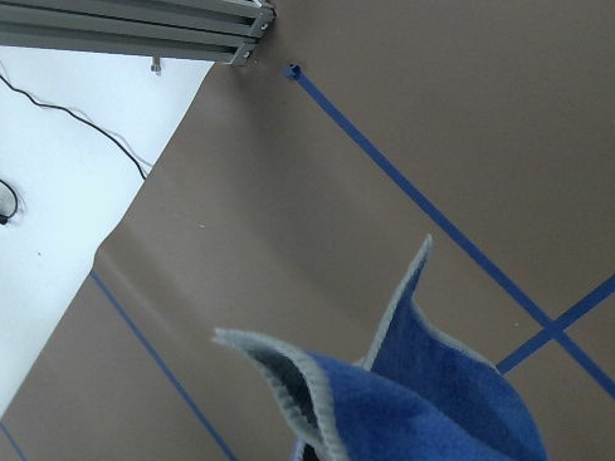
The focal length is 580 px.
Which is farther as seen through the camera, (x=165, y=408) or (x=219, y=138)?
(x=165, y=408)

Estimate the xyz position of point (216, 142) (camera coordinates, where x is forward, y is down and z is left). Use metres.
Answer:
(0.613, -0.093, 0.096)

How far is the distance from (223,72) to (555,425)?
1.467 ft

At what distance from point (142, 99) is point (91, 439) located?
19.08 inches

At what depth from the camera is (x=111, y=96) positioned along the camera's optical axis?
82.7 centimetres

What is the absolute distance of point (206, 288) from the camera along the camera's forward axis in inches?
26.12

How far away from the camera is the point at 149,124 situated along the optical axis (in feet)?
2.624

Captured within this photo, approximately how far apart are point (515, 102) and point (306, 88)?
0.627 ft

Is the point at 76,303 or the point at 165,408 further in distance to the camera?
the point at 76,303

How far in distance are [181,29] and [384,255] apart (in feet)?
0.871

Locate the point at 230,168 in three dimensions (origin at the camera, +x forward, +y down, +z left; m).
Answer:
(0.610, -0.065, 0.081)

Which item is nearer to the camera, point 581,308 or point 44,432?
point 581,308

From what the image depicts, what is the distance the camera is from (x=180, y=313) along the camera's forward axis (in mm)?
693

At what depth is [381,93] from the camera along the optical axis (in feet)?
1.672

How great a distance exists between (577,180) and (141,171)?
22.89 inches

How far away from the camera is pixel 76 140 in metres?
0.882

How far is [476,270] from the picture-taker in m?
0.499

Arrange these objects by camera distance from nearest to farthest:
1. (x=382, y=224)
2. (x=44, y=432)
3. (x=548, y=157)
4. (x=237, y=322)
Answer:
(x=548, y=157)
(x=382, y=224)
(x=237, y=322)
(x=44, y=432)

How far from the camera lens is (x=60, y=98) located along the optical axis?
88.3 centimetres

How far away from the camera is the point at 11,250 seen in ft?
3.364

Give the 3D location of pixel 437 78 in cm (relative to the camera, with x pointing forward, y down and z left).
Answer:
(48.3, -12.8, -10.9)

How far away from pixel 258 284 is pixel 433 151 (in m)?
0.240

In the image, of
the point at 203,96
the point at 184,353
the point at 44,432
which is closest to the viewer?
the point at 203,96
